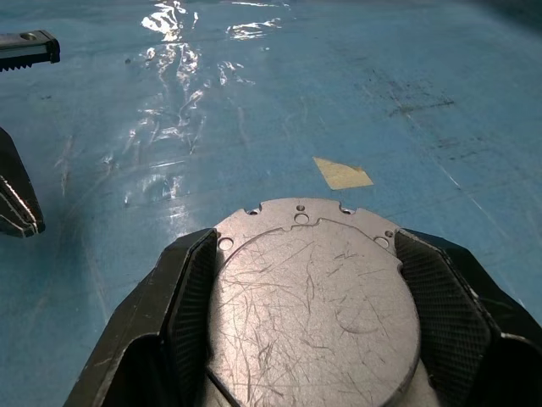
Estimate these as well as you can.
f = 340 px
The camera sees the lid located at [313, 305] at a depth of 84 mm.
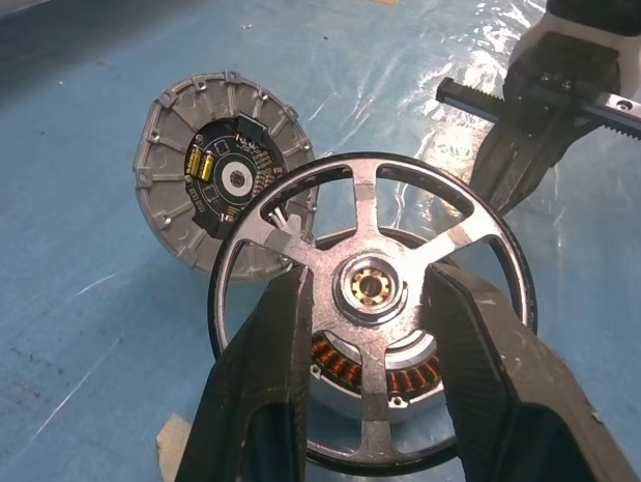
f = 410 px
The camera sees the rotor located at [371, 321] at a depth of 92 mm.
